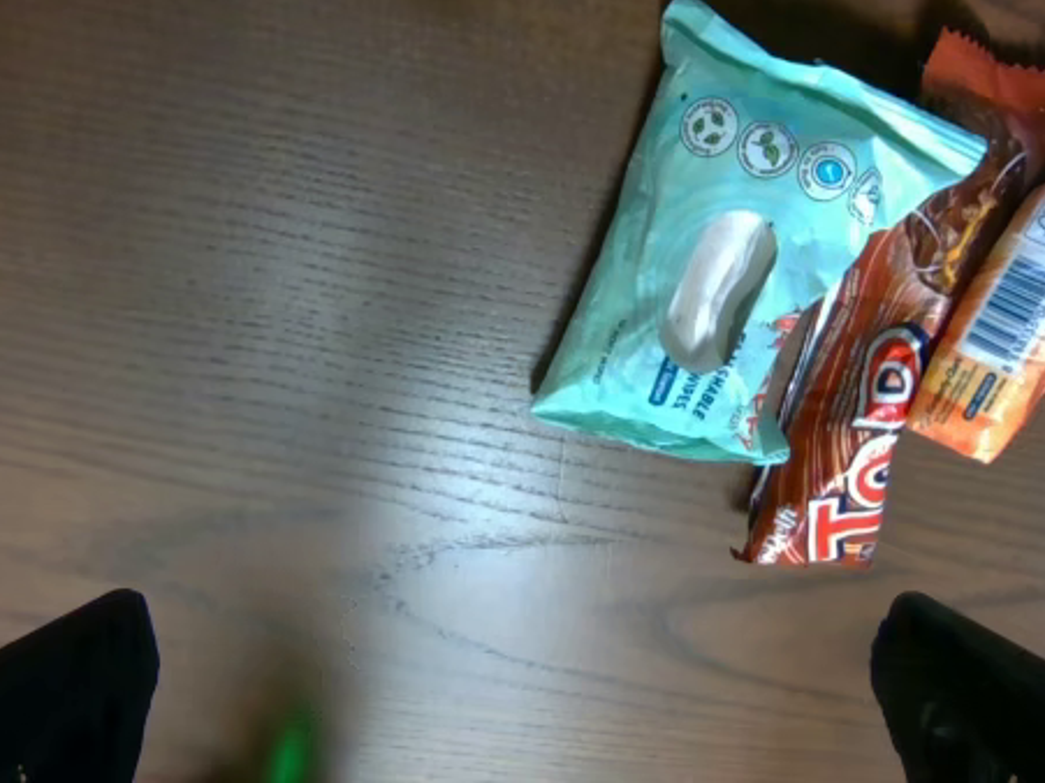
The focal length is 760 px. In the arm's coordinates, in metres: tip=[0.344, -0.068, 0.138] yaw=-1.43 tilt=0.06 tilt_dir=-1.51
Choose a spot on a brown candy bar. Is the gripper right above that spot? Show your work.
Brown candy bar: pixel (856, 422)
Going straight down, the gripper lands at: (479, 261)
Offset right in the picture ~ 0.110 m
Offset up in the picture ~ -0.040 m
Picture right, in the arm's axes = (cos(yaw), sin(yaw)) = (cos(-1.43), sin(-1.43)) = (0.140, -0.990)
Picture up, in the arm's axes = (-sin(yaw), cos(yaw)) = (0.990, 0.140)
Move = offset right * picture right + offset up * picture up = 0.110 * (0.140, -0.990) + (-0.040) * (0.990, 0.140) = (-0.024, -0.114) m
New position = tip + move = (0.344, -0.068) + (-0.024, -0.114) = (0.320, -0.182) m
Length of the move = sqrt((-0.024)**2 + (-0.114)**2) = 0.116 m
Lined up (within 0.02 m)? 0.116 >= 0.02, so no
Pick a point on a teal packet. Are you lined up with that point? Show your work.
Teal packet: pixel (740, 242)
Going straight down, the gripper lands at: (479, 261)
Offset right in the picture ~ 0.065 m
Offset up in the picture ~ 0.018 m
Picture right, in the arm's axes = (cos(yaw), sin(yaw)) = (cos(-1.43), sin(-1.43)) = (0.140, -0.990)
Picture up, in the arm's axes = (-sin(yaw), cos(yaw)) = (0.990, 0.140)
Move = offset right * picture right + offset up * picture up = 0.065 * (0.140, -0.990) + 0.018 * (0.990, 0.140) = (0.027, -0.062) m
New position = tip + move = (0.344, -0.068) + (0.027, -0.062) = (0.371, -0.130) m
Length of the move = sqrt(0.027**2 + (-0.062)**2) = 0.068 m
Lined up (within 0.02 m)? 0.068 >= 0.02, so no
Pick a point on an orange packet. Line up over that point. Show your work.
Orange packet: pixel (1027, 318)
Going straight down, the gripper lands at: (479, 261)
Offset right in the picture ~ 0.150 m
Offset up in the picture ~ -0.005 m
Picture right, in the arm's axes = (cos(yaw), sin(yaw)) = (cos(-1.43), sin(-1.43)) = (0.140, -0.990)
Picture up, in the arm's axes = (-sin(yaw), cos(yaw)) = (0.990, 0.140)
Move = offset right * picture right + offset up * picture up = 0.150 * (0.140, -0.990) + (-0.005) * (0.990, 0.140) = (0.016, -0.149) m
New position = tip + move = (0.344, -0.068) + (0.016, -0.149) = (0.360, -0.217) m
Length of the move = sqrt(0.016**2 + (-0.149)**2) = 0.150 m
Lined up before the move (within 0.02 m)? 0.150 >= 0.02, so no
